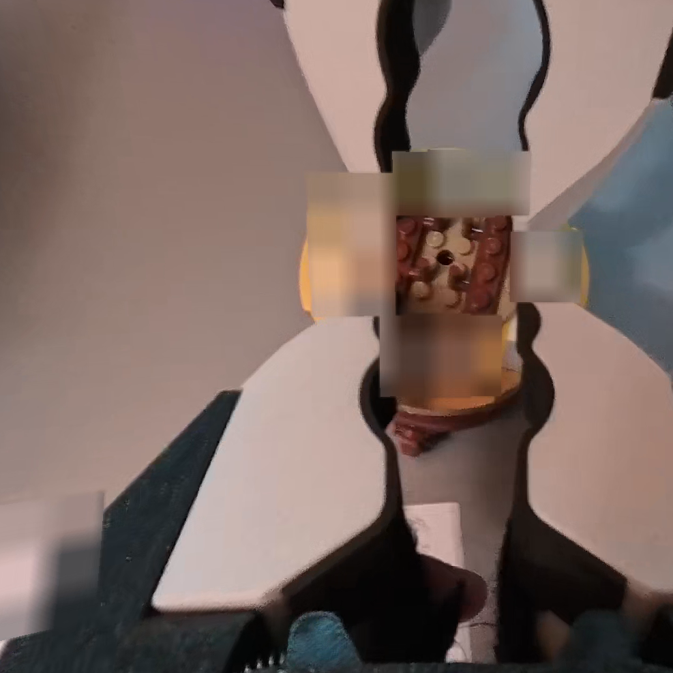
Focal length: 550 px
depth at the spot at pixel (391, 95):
0.116 m
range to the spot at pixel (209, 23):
0.291 m
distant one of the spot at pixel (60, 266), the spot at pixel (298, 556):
the spot at pixel (60, 266)
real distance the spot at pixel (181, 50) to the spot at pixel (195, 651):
0.288 m
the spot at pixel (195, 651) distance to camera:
0.064 m
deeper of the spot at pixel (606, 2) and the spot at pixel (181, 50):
the spot at pixel (181, 50)
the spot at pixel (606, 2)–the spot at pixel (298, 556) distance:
0.101 m
